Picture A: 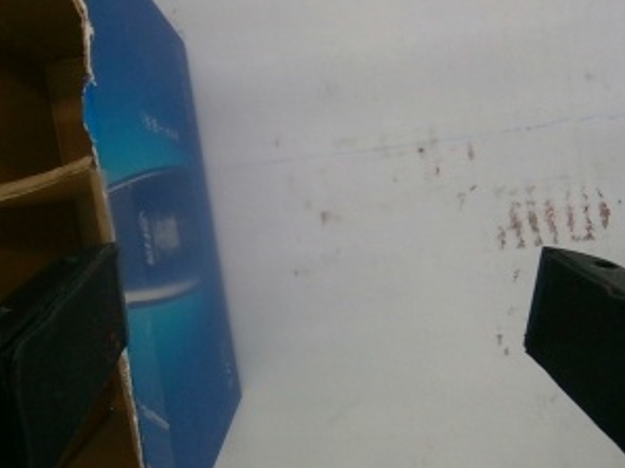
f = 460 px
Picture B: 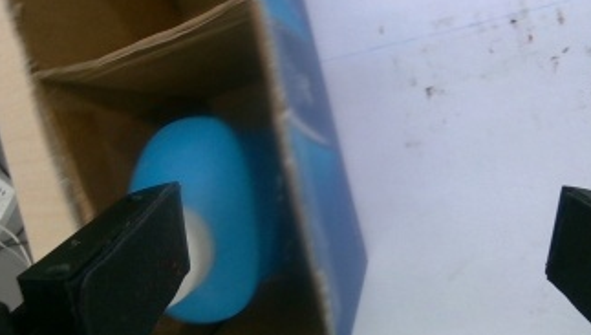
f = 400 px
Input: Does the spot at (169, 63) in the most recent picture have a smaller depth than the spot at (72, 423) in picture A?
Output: Nope
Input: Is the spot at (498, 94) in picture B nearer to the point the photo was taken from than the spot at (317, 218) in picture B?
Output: Nope
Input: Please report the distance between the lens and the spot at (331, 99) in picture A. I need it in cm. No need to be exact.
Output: 30 centimetres
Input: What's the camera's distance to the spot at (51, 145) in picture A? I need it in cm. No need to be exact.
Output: 29 centimetres
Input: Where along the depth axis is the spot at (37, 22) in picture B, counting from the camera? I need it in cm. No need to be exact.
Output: 18 centimetres
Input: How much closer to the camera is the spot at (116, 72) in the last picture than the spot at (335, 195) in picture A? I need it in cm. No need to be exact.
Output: 13 centimetres
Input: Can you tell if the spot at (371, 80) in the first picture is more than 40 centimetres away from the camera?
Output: Nope
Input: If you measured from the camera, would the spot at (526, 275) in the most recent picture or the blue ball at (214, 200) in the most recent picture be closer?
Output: The blue ball at (214, 200) in the most recent picture
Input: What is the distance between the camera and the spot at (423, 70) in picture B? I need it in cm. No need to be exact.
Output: 29 centimetres
